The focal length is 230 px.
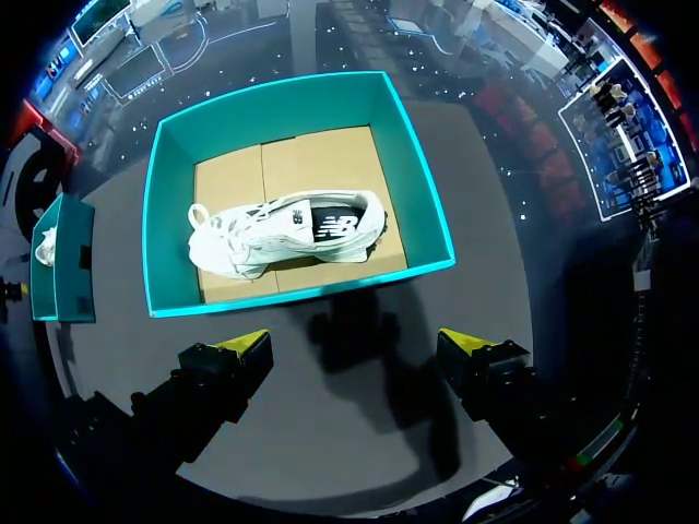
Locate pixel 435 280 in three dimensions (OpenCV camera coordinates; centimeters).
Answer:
(13.8, 4.9, 37.9)

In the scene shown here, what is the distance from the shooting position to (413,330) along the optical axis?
36.1 centimetres

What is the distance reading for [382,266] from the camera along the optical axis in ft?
1.201

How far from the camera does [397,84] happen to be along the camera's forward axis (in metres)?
0.452

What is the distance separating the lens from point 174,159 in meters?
0.277

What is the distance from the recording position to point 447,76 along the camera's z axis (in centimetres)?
48.6

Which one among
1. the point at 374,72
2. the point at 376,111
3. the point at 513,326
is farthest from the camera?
the point at 513,326

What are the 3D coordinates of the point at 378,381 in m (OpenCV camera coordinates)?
(0.040, 0.216, 0.340)

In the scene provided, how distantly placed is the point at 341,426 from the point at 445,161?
0.543 metres

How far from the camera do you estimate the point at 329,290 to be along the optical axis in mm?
220

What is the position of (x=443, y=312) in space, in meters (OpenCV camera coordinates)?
(0.155, 0.106, 0.371)

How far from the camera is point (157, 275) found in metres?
0.220

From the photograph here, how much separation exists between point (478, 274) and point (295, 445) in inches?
18.54

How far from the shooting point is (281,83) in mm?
257

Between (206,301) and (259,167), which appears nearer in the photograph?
(206,301)

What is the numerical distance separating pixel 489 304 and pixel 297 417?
40.9 centimetres

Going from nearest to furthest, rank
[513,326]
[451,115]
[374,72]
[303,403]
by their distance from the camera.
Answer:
[374,72]
[303,403]
[513,326]
[451,115]

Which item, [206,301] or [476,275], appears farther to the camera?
[476,275]

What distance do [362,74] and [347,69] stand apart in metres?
0.256

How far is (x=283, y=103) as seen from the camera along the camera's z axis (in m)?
0.298

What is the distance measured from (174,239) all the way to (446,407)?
55.1 centimetres

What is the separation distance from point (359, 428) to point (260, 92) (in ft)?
1.866

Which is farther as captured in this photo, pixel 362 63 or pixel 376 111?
pixel 362 63
